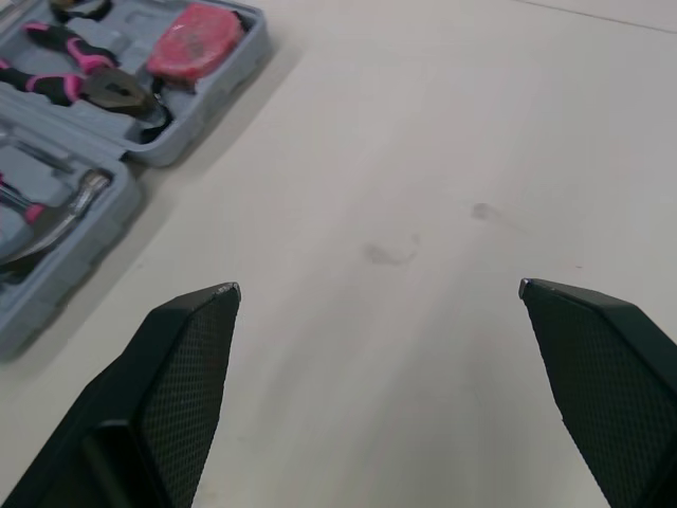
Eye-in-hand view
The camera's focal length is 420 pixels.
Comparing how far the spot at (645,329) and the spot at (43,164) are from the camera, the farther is the spot at (43,164).
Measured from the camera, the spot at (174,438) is 63 mm away.
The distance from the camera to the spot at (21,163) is 234 mm.
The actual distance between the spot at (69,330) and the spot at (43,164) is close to 97 mm.
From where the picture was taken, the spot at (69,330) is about 211 mm away.
